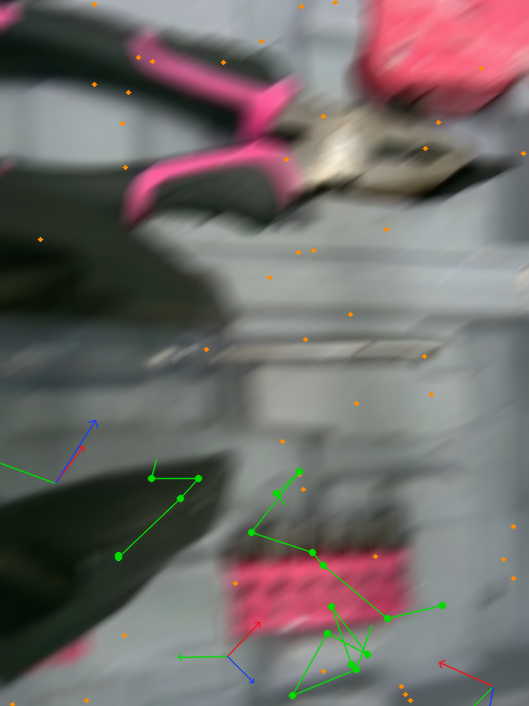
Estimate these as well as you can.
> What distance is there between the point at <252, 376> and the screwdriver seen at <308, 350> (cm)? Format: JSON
{"answer_cm": 1.6}
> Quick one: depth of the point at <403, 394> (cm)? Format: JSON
{"answer_cm": 11.7}
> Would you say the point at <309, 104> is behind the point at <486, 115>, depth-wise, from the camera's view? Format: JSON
{"answer": false}
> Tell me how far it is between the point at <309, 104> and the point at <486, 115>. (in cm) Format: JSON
{"answer_cm": 6.8}
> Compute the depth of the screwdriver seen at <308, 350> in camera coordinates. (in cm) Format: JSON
{"answer_cm": 11.3}
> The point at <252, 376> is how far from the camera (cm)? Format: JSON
{"answer_cm": 10.9}
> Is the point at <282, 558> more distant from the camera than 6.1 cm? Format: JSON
{"answer": true}
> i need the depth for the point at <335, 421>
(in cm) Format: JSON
{"answer_cm": 11.2}
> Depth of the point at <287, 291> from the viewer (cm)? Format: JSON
{"answer_cm": 10.9}
